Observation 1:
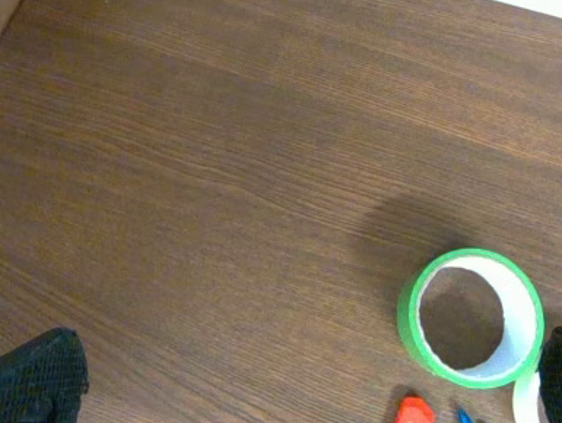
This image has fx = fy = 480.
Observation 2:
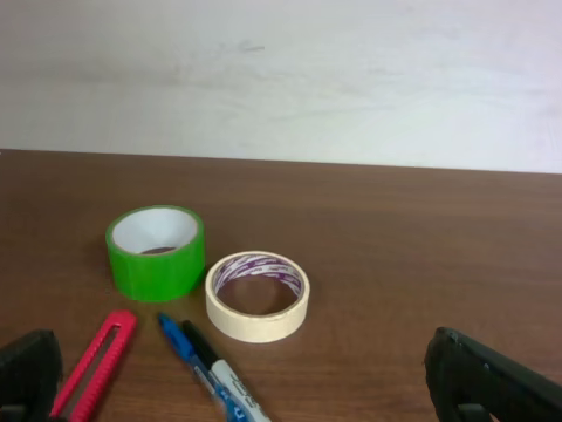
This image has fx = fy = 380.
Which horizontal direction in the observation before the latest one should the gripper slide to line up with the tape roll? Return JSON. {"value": "right"}
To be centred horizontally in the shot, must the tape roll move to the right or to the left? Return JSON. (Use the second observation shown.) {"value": "right"}
